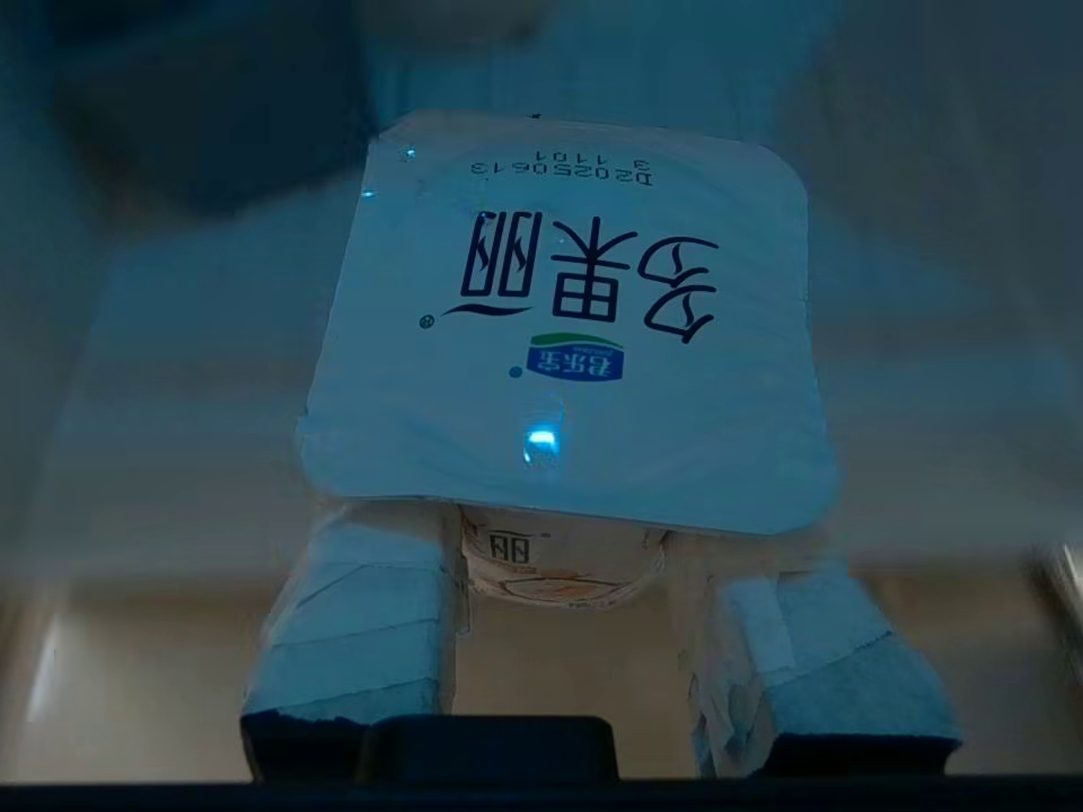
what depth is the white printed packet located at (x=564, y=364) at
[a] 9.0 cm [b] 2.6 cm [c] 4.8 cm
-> a
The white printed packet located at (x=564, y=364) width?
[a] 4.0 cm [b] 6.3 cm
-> b
